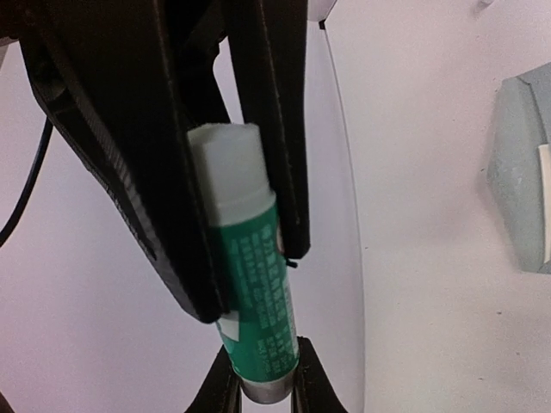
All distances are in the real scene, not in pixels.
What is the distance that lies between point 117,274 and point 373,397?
59.3 cm

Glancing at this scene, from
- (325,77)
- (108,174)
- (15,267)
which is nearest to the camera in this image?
(108,174)

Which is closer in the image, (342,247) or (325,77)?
(342,247)

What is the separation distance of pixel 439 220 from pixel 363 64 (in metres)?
0.367

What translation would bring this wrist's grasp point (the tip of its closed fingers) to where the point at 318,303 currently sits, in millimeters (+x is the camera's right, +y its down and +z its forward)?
(106, 160, 489)

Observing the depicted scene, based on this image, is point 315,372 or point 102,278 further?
point 102,278

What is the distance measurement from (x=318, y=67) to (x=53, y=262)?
0.770 m

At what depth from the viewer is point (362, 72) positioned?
0.562 m

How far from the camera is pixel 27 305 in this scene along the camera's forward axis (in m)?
0.439

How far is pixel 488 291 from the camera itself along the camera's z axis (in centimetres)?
28.5

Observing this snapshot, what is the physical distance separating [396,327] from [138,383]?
51.1 centimetres

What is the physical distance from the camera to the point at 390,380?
0.463m

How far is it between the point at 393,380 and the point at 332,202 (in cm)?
39.7

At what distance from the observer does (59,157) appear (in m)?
0.513

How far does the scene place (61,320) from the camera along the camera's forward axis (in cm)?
45.5

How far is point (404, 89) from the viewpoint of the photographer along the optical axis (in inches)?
17.35

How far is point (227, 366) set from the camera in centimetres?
7.3

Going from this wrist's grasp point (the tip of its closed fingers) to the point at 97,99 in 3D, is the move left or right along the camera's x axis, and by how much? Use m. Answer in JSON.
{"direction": "left", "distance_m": 0.021}

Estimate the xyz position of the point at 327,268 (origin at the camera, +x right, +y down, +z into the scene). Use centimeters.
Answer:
(12.7, 14.1, 60.1)

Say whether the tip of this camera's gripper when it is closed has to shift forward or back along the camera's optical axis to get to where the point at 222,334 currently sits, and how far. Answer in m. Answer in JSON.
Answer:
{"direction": "back", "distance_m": 0.029}

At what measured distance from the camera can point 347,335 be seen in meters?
0.581

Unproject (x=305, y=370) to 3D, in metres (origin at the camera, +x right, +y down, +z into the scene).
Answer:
(0.010, 0.045, 0.068)

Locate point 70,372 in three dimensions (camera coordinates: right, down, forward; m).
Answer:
(-0.406, 0.351, 0.437)

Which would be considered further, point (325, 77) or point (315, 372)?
point (325, 77)

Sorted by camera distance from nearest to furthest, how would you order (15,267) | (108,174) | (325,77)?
(108,174)
(15,267)
(325,77)

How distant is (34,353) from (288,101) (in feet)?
2.306

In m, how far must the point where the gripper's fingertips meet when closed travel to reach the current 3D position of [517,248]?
0.325
